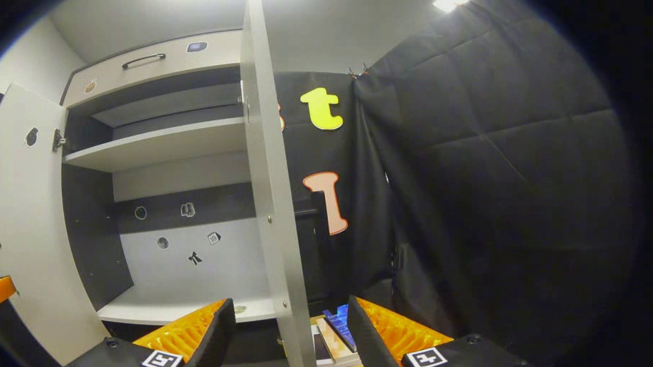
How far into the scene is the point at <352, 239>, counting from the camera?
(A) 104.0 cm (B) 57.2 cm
A
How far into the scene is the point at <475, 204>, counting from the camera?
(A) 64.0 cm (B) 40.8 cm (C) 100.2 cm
A
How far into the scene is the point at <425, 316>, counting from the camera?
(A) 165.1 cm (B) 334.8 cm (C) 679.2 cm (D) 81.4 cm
D
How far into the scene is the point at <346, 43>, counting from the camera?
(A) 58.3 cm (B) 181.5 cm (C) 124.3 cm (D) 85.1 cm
C
